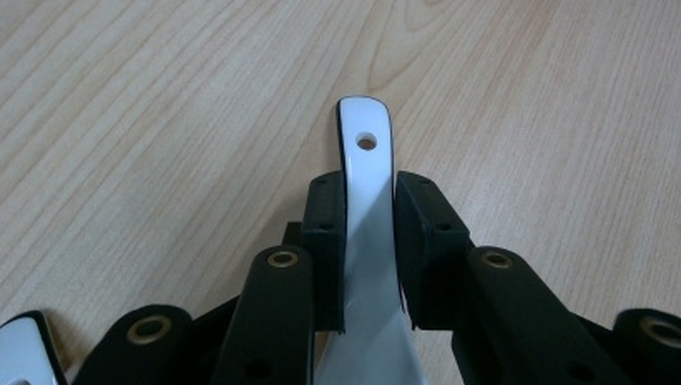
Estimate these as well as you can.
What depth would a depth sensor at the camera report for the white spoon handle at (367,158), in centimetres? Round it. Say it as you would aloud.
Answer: Ten centimetres
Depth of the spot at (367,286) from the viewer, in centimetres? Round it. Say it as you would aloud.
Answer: Nine centimetres
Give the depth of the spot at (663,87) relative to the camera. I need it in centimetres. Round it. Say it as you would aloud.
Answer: Fourteen centimetres
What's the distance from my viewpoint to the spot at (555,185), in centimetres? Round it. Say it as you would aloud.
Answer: Twelve centimetres
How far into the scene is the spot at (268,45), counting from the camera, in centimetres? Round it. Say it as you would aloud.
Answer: Thirteen centimetres
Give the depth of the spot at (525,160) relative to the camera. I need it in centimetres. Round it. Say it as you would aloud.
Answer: Thirteen centimetres
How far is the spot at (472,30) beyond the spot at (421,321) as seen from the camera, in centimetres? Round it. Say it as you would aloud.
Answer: Six centimetres
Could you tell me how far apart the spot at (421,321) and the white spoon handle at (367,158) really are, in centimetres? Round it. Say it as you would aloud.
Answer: Four centimetres
